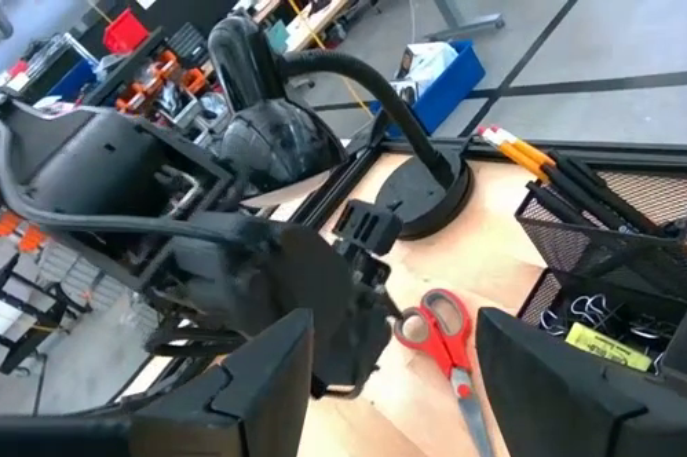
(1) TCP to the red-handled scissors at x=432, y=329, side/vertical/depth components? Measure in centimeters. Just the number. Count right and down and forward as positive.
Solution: +6.4, +15.5, +26.0
